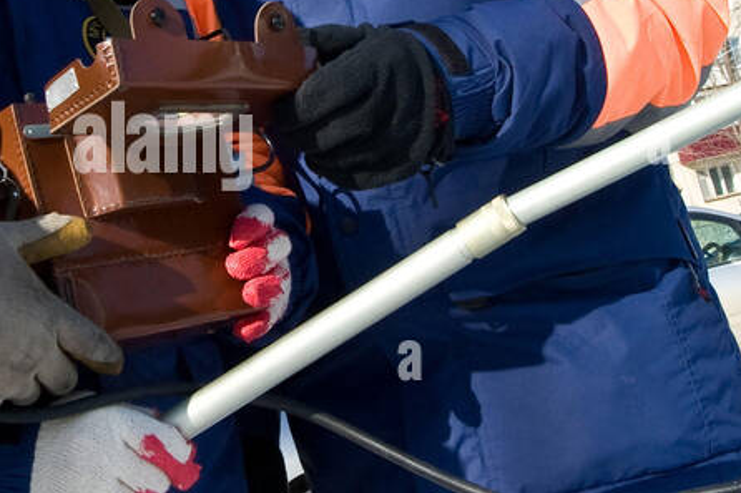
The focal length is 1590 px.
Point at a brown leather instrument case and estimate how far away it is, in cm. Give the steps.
Pixel: (155, 165)
Opposite edges: (103, 326), (263, 5)
Apparent size = √((263 − 103)² + (326 − 5)²) = 359 px
Actual size ≈ 26.3 cm
Distance = focal length × actual size / apparent size = 1590 × 26.3 / 359 = 116.5 cm
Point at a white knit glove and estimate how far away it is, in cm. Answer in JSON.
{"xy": [105, 470], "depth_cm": 113.4}
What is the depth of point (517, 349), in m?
1.342
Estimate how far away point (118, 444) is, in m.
1.143
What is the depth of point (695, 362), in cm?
132.3
